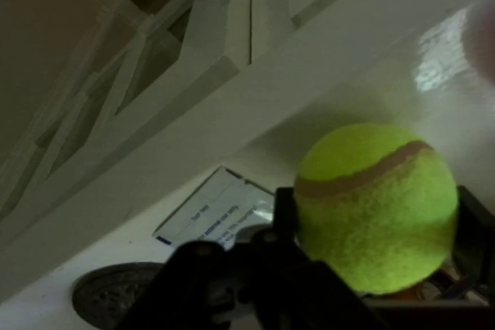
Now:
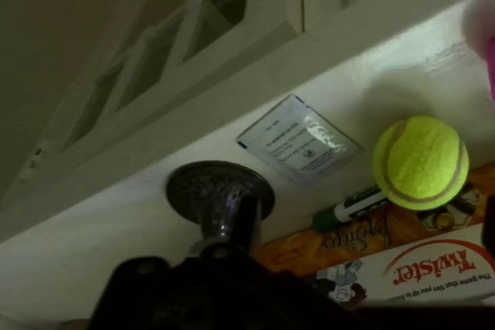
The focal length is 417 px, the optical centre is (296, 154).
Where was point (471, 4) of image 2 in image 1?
[479, 10]
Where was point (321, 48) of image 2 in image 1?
[260, 94]
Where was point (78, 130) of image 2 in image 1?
[10, 204]
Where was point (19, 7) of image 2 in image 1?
out of view
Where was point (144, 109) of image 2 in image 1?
[66, 181]
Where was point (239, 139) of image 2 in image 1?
[157, 234]
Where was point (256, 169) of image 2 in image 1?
hidden
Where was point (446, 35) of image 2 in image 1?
[444, 61]
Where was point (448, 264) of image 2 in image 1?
out of view
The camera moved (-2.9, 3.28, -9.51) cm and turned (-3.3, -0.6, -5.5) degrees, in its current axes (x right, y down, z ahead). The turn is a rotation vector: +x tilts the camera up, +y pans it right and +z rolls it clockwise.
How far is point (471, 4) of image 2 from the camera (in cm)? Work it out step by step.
In image 1: (479, 10)
Lens distortion: small
Corrected for the turn = (479, 10) rotated by (3.3, 0.6, 5.5) degrees = (503, 1)
Parallax in x = 503 - 471 = 32 px
Pixels from centre = 503 - 296 = 207 px
Depth = (focal length × move right - pixels from centre × move ahead) / parallax = (417 × (-2.9) - 207 × (-9.51)) / 32 = (-1209.3 - (-1968.57)) / 32 = 759.27 / 32 = 23.7 cm
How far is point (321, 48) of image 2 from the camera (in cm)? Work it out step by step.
In image 1: (260, 94)
Lens distortion: small
Corrected for the turn = (260, 94) rotated by (3.3, 0.6, 5.5) degrees = (271, 66)
Parallax in x = 271 - 321 = -50 px
Pixels from centre = 271 - 296 = -25 px
Depth = (focal length × move right - pixels from centre × move ahead) / parallax = (417 × (-2.9) - (-25) × (-9.51)) / (-50) = (-1209.3 - 237.75) / (-50) = -1447.05 / (-50) = 28.9 cm
